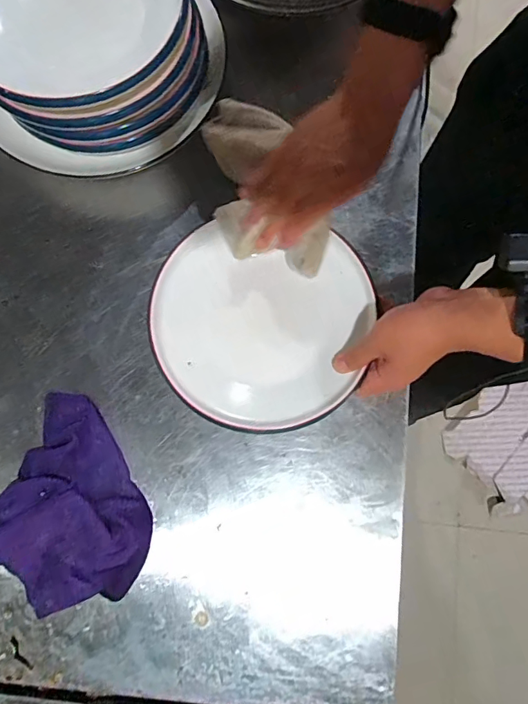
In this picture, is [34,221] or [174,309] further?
[34,221]

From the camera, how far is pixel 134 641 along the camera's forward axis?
18.50 inches

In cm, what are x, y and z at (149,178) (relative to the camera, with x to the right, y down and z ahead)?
(-14.1, -21.4, 55.4)

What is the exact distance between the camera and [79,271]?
53.9cm

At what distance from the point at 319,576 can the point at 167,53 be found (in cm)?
54.9

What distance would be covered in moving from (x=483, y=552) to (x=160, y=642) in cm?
123.2

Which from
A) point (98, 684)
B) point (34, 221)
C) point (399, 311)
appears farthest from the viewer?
point (34, 221)

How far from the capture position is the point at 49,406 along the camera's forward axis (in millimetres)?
500

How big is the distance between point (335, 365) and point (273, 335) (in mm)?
74

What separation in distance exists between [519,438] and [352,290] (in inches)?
42.49

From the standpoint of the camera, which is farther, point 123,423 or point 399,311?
point 123,423

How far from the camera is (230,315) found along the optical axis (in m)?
0.492

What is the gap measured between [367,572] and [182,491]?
20.8 cm

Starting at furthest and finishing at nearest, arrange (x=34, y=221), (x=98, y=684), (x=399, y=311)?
(x=34, y=221) → (x=98, y=684) → (x=399, y=311)

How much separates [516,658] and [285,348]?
1188 mm

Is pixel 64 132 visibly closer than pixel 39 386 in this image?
Yes

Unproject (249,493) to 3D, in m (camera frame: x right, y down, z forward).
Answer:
(-0.015, 0.148, 0.493)

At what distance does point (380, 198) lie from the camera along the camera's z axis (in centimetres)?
53.6

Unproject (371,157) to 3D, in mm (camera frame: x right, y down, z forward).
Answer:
(98, -178, 408)

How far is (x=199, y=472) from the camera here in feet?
1.623

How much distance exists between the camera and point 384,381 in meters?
0.435

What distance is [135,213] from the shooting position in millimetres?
551

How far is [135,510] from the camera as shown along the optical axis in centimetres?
47.4
